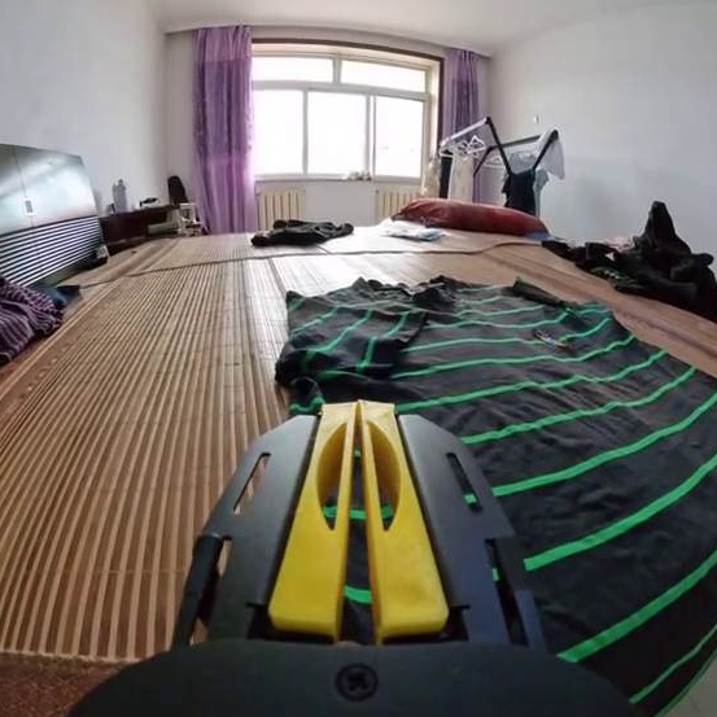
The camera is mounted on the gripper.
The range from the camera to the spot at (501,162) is 3.92 m.
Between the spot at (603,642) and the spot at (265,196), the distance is 5.68 m.
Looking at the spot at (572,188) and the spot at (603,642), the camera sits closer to the spot at (603,642).
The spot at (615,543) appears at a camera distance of 0.23 m.
